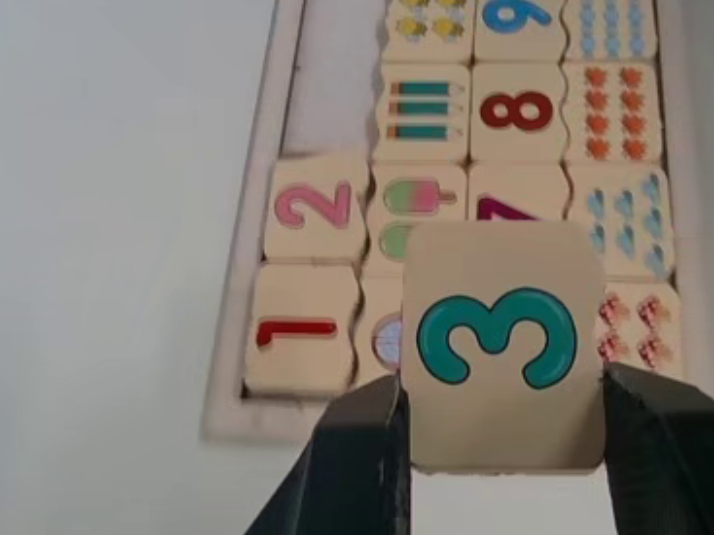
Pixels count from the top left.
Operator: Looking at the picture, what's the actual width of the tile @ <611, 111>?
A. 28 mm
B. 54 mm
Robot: A.
